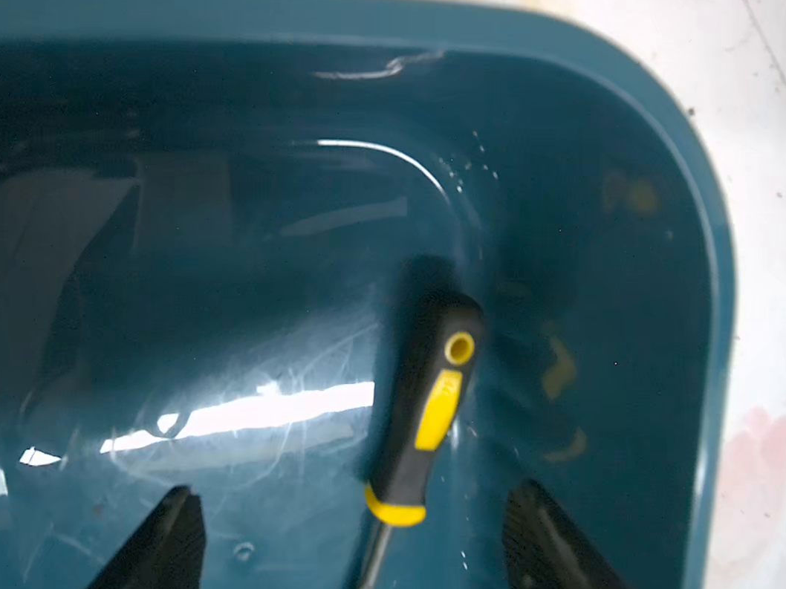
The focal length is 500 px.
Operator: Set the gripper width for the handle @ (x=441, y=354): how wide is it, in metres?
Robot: 0.016 metres
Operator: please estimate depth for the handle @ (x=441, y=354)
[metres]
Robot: 0.127 metres
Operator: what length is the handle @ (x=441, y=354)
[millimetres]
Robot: 63 millimetres
